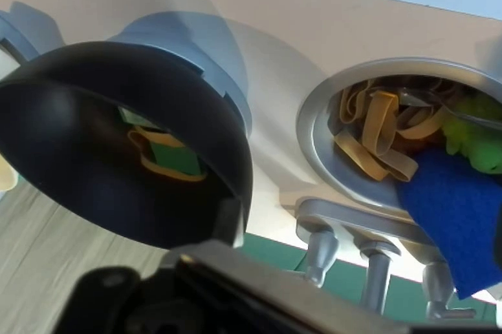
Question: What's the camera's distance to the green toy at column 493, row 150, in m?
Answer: 0.302

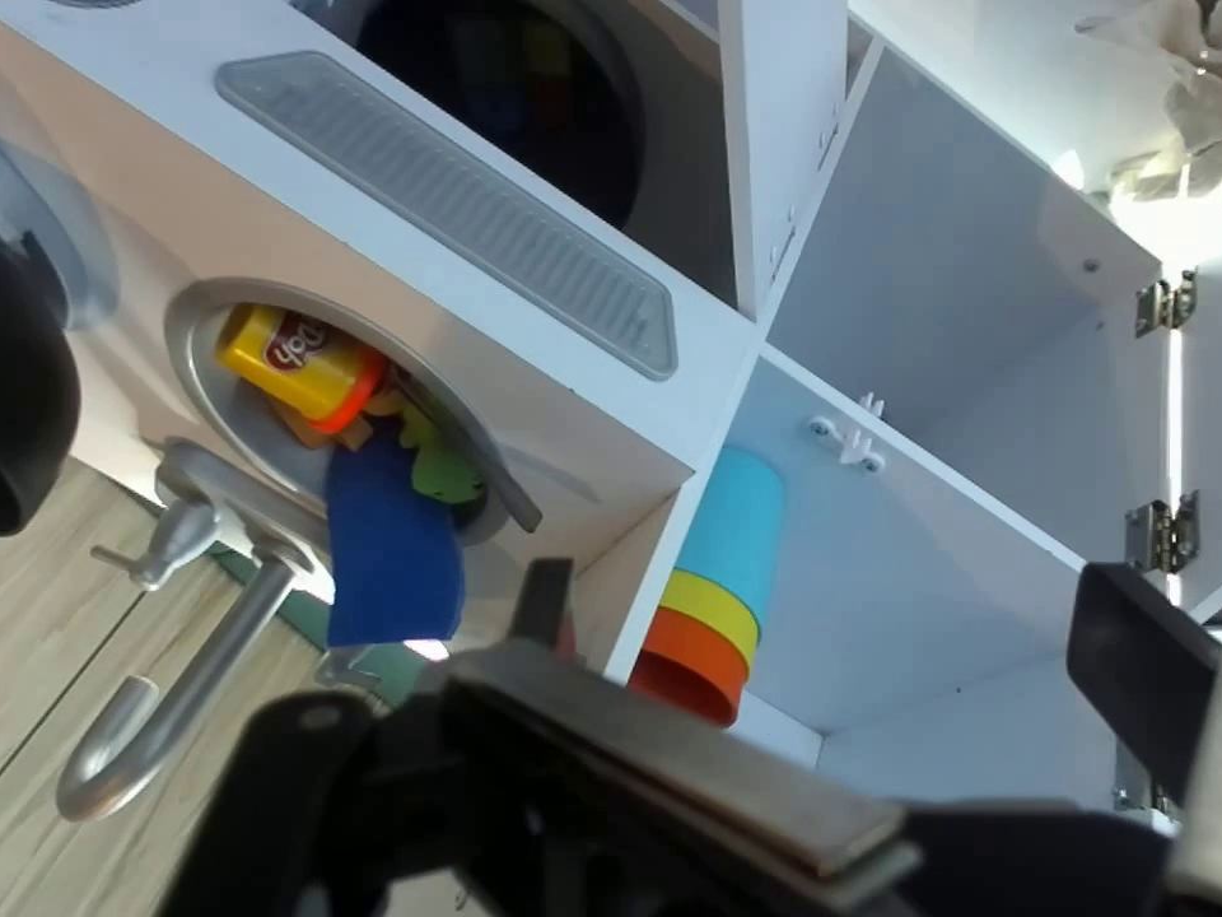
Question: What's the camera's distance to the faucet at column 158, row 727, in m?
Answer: 0.435

